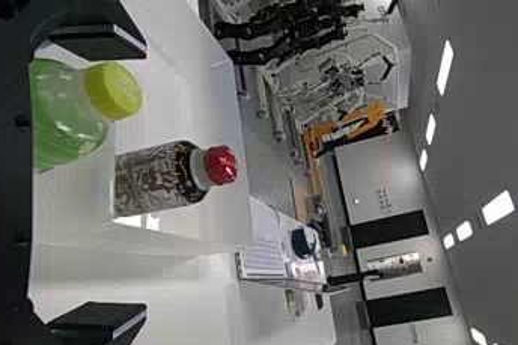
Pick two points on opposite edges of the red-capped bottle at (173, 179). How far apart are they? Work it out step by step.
Physical span ≈ 6.1 cm
Opposite edges: (167, 143), (179, 206)
Span in pixels = √((179 - 167)² + (206 - 143)²) = 64 px
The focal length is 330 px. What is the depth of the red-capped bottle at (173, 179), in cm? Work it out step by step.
Depth = focal length × physical span / span in pixels = 330 × 6.1 / 64 = 31.5 cm
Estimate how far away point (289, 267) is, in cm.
123.3
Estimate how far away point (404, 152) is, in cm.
912.6
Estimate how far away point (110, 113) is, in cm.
17.5
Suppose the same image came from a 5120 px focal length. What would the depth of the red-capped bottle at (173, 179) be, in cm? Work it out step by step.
Depth = focal length × physical span / span in pixels = 5120 × 6.1 / 64 = 488.0 cm
